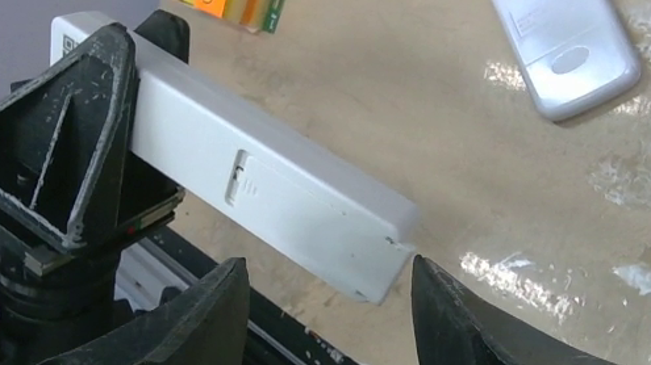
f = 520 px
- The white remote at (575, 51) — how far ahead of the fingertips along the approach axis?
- 158 millimetres
